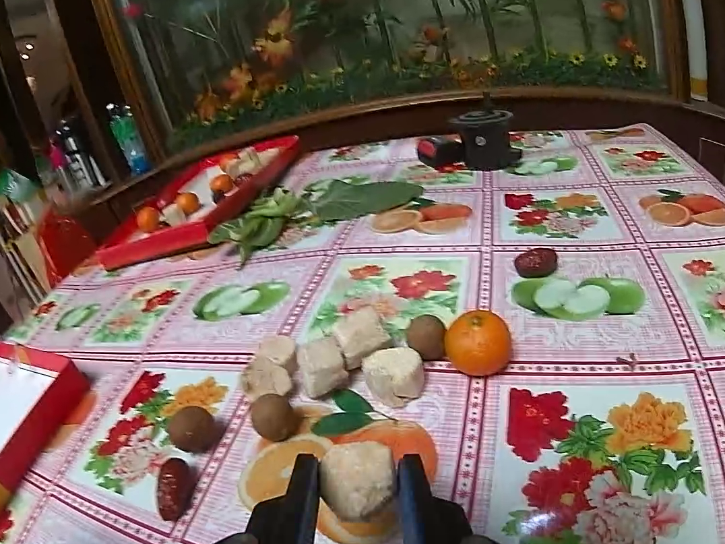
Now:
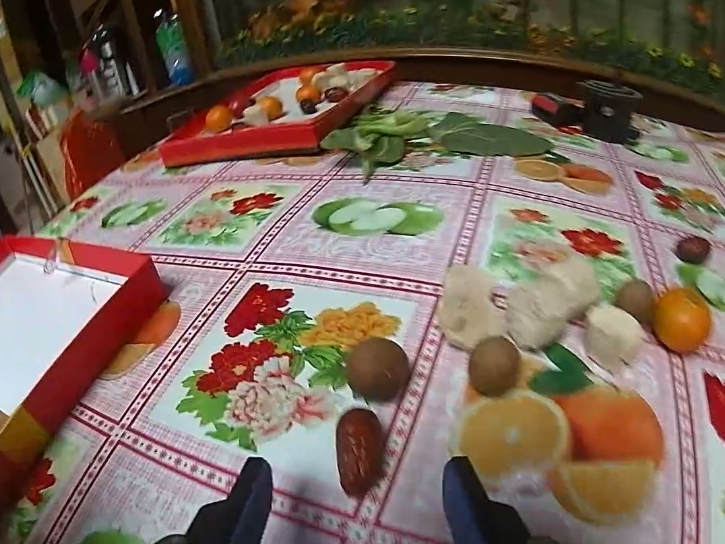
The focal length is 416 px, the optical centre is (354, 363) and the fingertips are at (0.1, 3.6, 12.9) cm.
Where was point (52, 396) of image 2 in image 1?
[9, 466]
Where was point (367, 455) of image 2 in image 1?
[173, 493]
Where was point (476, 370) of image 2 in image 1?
[255, 424]
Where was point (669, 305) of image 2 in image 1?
[453, 332]
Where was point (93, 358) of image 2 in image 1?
[35, 437]
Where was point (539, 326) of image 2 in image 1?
[313, 379]
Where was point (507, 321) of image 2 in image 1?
[300, 378]
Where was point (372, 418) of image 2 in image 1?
[184, 466]
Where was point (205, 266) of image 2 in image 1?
[116, 360]
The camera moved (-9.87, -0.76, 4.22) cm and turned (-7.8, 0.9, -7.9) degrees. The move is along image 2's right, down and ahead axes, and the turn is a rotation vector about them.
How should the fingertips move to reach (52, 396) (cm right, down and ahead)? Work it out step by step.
In image 1: (9, 466)
Lens distortion: too large to triangulate
Depth ≈ 16.7 cm
Right of the camera ≈ -15.1 cm
Down from the camera ≈ 1.6 cm
Offset = (right, down, depth) − fingertips = (-15.1, 1.6, 16.7) − (0.1, 3.6, 12.9) = (-15.2, -2.0, 3.8) cm
Would the fingertips close on that exact spot? no
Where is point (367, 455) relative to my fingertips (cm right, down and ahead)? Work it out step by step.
In image 1: (173, 493)
Lens distortion: too large to triangulate
Depth ≈ 13.8 cm
Right of the camera = (x − centre x) × depth / focal length = (367 − 354) × 13.8 / 416 = 0.4 cm
Down from the camera = (y − centre y) × depth / focal length = (455 − 363) × 13.8 / 416 = 3.1 cm
Offset = (right, down, depth) − fingertips = (0.4, 3.1, 13.8) − (0.1, 3.6, 12.9) = (0.3, -0.5, 0.9) cm
Would the fingertips close on that exact spot? maybe
